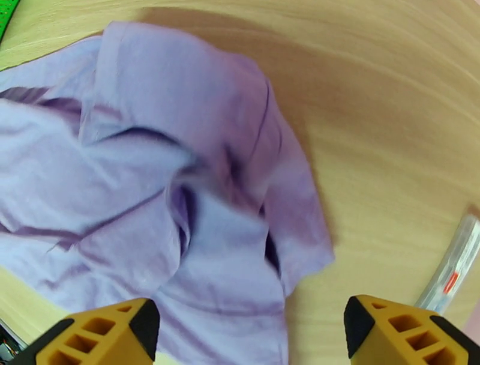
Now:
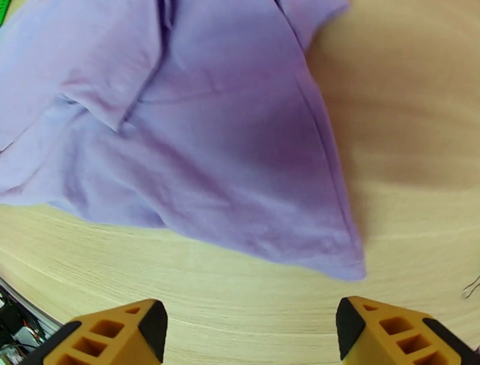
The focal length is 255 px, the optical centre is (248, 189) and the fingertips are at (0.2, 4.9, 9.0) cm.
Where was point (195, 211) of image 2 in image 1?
[193, 359]
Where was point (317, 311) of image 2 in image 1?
out of view
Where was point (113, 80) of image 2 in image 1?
[136, 274]
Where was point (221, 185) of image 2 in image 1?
[212, 350]
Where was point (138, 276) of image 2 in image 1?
out of view
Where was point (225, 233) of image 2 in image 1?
out of view
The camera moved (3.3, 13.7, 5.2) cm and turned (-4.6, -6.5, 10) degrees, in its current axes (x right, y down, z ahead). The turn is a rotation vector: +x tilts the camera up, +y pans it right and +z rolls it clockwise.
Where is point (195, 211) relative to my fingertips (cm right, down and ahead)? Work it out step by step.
In image 1: (193, 359)
Lens distortion: too large to triangulate
Depth ≈ 16.3 cm
Right of the camera = (x − centre x) × depth / focal length = (195 − 248) × 16.3 / 255 = -3.4 cm
Down from the camera = (y − centre y) × depth / focal length = (211 − 189) × 16.3 / 255 = 1.4 cm
From the fingertips = (right, down, depth) − fingertips = (-3.4, 1.4, 16.3) − (0.2, 4.9, 9.0) = (-3.6, -3.5, 7.3) cm
Between the fingers? no
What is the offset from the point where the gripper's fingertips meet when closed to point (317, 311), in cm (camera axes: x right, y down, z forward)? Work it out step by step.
In image 1: out of view, so can't triangulate
Depth ≈ 17.2 cm
Right of the camera ≈ 5.3 cm
Down from the camera ≈ 9.4 cm
From the fingertips = (right, down, depth) − fingertips = (5.3, 9.4, 17.2) − (0.2, 4.9, 9.0) = (5.1, 4.5, 8.2) cm
Between the fingers? no
